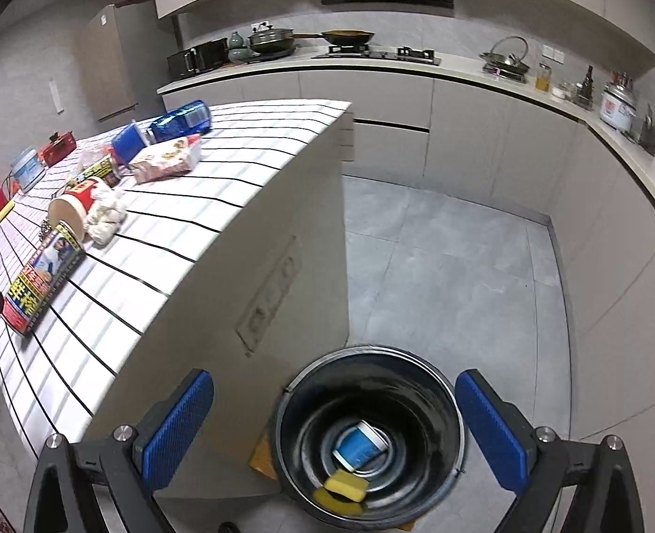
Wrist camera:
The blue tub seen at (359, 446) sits 43.9 cm from the camera.
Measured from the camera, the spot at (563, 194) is 120.1 cm away.
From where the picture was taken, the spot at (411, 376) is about 37.0 cm away.
